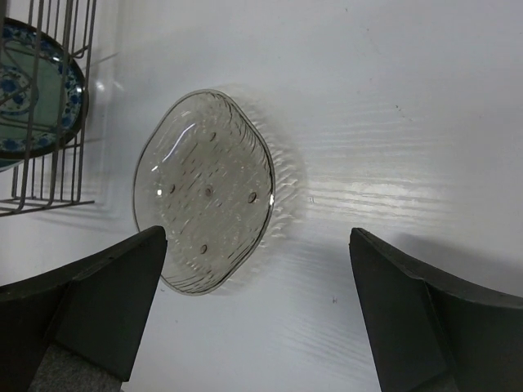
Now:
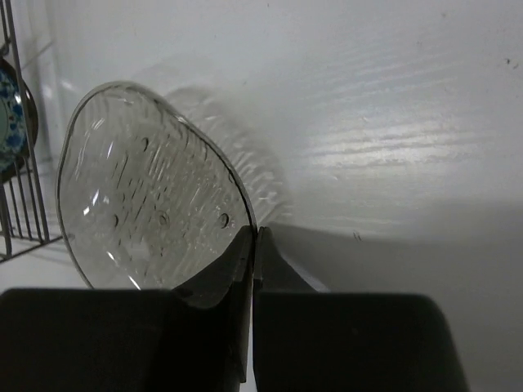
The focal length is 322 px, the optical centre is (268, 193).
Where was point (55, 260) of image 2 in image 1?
[71, 225]
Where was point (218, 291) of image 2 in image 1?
on the gripper
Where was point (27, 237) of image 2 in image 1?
[49, 203]
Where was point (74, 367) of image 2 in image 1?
on the gripper
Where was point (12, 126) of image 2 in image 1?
[67, 110]
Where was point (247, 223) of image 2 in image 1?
moved
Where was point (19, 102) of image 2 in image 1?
[78, 93]
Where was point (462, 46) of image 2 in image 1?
[377, 99]
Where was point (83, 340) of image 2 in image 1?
on the gripper
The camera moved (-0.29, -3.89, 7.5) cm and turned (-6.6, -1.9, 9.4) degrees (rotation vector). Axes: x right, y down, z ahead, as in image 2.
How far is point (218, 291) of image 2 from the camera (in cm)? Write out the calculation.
In image 1: it moves with the camera, so can't triangulate
Depth ≈ 7.5 cm
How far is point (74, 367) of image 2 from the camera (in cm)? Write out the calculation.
In image 1: it moves with the camera, so can't triangulate
Depth ≈ 2.9 cm
